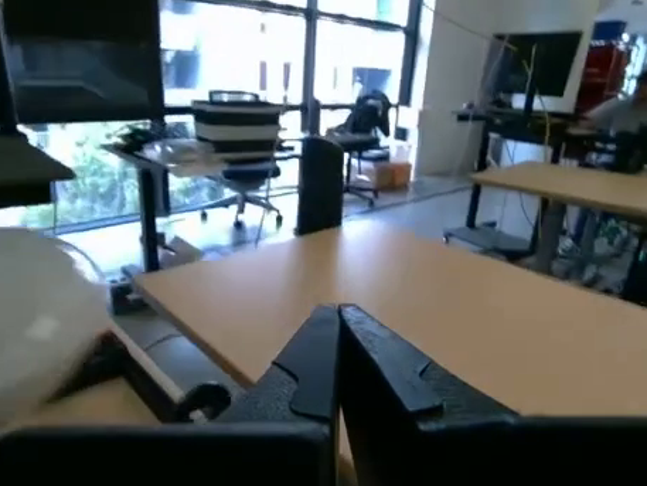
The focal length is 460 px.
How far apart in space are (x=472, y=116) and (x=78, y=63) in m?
2.453

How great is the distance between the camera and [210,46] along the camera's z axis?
127.05 inches

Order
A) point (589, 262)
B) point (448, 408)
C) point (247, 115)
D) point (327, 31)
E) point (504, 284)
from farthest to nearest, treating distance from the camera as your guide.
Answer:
point (327, 31)
point (589, 262)
point (247, 115)
point (504, 284)
point (448, 408)

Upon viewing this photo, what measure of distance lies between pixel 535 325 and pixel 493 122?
238.7cm

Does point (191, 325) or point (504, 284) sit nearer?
point (191, 325)

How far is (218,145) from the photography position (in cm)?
214.4

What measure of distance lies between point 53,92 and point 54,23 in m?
0.394

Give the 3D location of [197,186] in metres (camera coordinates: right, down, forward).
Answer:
(-0.933, -0.418, 3.355)

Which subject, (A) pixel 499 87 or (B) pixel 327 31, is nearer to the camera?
(A) pixel 499 87

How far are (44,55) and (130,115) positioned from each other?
1.943ft

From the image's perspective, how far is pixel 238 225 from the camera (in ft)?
10.574

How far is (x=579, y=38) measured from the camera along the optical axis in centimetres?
255.6

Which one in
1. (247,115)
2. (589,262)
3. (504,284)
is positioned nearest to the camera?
(504,284)

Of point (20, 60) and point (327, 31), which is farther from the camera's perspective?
point (327, 31)

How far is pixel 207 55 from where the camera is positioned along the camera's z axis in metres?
3.235

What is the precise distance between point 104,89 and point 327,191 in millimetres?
2296

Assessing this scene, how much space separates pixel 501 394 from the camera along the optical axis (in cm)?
62.1

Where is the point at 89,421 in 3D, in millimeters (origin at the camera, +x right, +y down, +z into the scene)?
(-261, 199, 495)

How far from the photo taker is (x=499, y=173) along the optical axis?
224.3cm

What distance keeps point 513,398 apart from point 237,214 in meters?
2.951

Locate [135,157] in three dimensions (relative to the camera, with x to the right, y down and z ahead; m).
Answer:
(-0.891, -0.401, 2.123)

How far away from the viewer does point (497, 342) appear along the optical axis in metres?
0.744

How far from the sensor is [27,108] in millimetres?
2642
